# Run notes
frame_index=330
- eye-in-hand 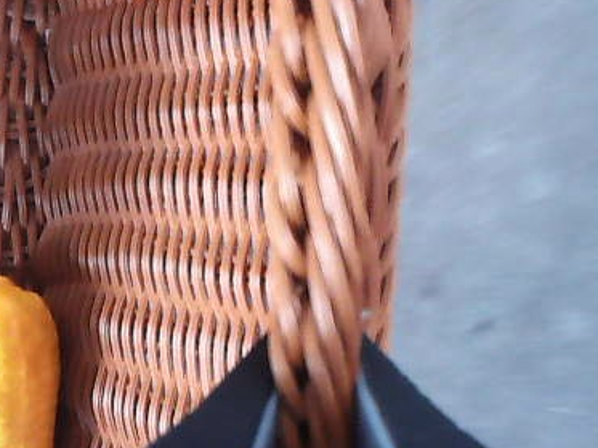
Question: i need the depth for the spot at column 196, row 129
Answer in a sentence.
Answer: It's 21.1 centimeters away.

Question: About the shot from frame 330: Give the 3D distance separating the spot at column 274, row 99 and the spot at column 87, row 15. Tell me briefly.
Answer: Close to 16.0 centimeters.

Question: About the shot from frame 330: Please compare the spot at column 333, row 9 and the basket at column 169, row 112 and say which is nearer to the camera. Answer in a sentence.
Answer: The nearer one is the spot at column 333, row 9.

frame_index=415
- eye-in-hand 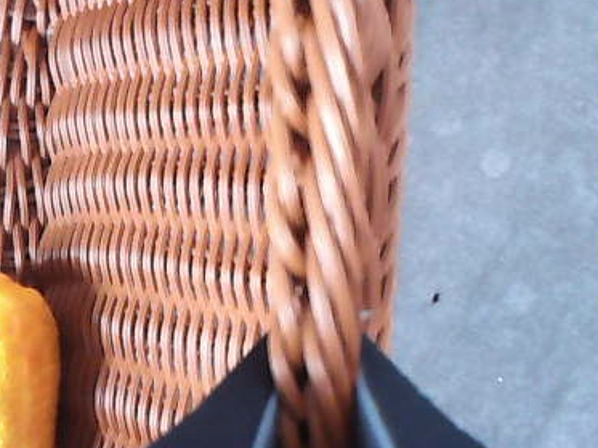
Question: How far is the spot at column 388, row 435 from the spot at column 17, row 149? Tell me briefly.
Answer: Close to 20.8 centimeters.

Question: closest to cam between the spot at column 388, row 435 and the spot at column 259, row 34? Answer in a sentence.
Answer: The spot at column 388, row 435 is in front.

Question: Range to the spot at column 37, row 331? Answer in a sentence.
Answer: I'd estimate 22.7 centimeters.

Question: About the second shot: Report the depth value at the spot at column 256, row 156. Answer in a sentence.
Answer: It's 19.3 centimeters away.

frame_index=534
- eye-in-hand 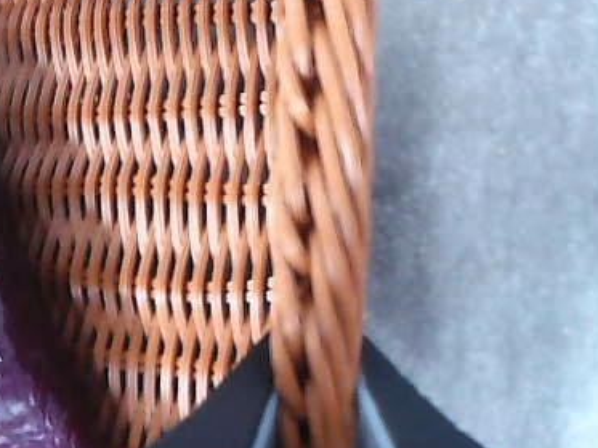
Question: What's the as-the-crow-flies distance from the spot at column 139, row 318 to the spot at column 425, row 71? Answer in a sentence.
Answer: It comes to 9.4 centimeters.

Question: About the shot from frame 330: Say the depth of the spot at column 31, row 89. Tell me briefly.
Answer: Estimated at 26.3 centimeters.

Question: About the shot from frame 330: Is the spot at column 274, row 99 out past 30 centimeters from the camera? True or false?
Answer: false

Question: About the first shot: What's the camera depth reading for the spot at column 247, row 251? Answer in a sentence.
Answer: It's roughly 19.5 centimeters from the lens.

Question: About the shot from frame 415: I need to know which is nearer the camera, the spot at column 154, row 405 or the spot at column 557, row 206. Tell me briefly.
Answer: The spot at column 154, row 405.

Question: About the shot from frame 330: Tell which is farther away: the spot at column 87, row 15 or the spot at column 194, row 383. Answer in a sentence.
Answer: The spot at column 87, row 15, it's more distant.

